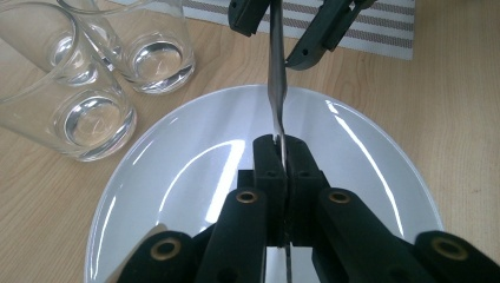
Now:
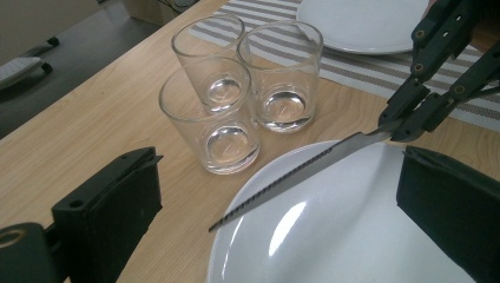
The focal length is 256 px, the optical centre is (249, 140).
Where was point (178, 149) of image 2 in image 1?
[29, 141]
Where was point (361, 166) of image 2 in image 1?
[250, 114]
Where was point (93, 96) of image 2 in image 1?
out of view
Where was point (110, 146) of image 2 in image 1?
out of view
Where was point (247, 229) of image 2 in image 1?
[130, 219]
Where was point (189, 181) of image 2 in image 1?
[52, 178]
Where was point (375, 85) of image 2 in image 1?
hidden
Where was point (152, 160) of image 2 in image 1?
on the gripper
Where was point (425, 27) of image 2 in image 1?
moved
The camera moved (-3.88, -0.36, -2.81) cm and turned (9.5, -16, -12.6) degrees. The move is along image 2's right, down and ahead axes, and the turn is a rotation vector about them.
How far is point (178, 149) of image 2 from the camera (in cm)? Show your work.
Same point in image 1: (29, 141)
Lens distortion: small
Without the rotation = (29, 141) rotated by (-9.5, 16, 12.6) degrees = (131, 147)
Disparity in x = 131 - 178 = -47 px
Pixels from centre = 131 - 249 = -118 px
Depth = (focal length · move right - pixels from centre · move ahead) / disparity = (256 · (-3.88) - (-118) · (-2.81)) / (-47) = (-993.28 - 331.58) / (-47) = -1324.86 / (-47) = 28.2 cm
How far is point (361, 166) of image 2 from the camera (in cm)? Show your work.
Same point in image 1: (250, 114)
Lens distortion: small
Without the rotation = (250, 114) rotated by (-9.5, 16, 12.6) degrees = (324, 165)
Disparity in x = 324 - 361 = -37 px
Pixels from centre = 324 - 249 = 75 px
Depth = (focal length · move right - pixels from centre · move ahead) / disparity = (256 · (-3.88) - 75 · (-2.81)) / (-37) = (-993.28 - (-210.75)) / (-37) = -782.53 / (-37) = 21.1 cm
